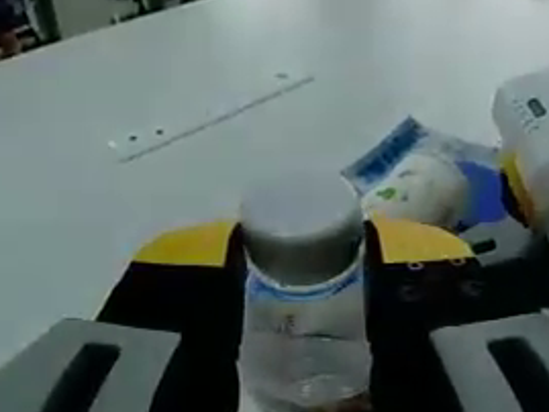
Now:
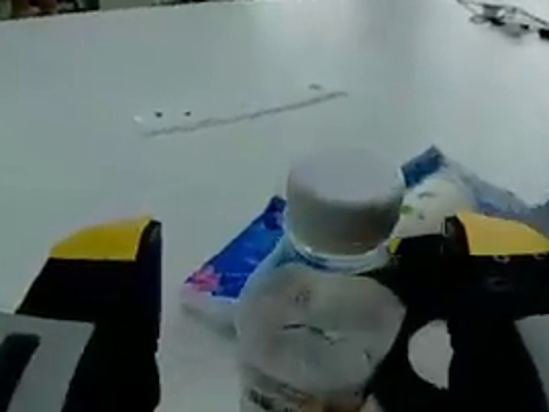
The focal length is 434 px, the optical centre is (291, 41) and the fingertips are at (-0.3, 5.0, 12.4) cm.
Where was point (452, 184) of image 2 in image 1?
[431, 158]
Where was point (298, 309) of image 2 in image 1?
[285, 335]
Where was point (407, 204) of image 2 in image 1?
[387, 187]
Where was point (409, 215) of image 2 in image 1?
[391, 200]
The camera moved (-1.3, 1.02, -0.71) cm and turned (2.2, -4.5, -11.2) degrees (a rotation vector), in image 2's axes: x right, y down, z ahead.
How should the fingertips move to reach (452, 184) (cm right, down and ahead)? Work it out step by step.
In image 1: (431, 158)
Lens distortion: too large to triangulate
Depth by eye ≈ 27.7 cm
Right of the camera ≈ 11.2 cm
Down from the camera ≈ 10.0 cm
From the fingertips = (right, down, depth) - fingertips = (11.2, 10.0, 27.7) - (-0.3, 5.0, 12.4) = (11.5, 5.0, 15.3) cm
Between the fingers? no
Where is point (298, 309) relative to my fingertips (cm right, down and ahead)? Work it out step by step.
In image 1: (285, 335)
Lens distortion: too large to triangulate
Depth by eye ≈ 10.8 cm
Right of the camera ≈ 0.2 cm
Down from the camera ≈ 7.7 cm
From the fingertips = (right, down, depth) - fingertips = (0.2, 7.7, 10.8) - (-0.3, 5.0, 12.4) = (0.5, 2.7, -1.6) cm
Between the fingers? no
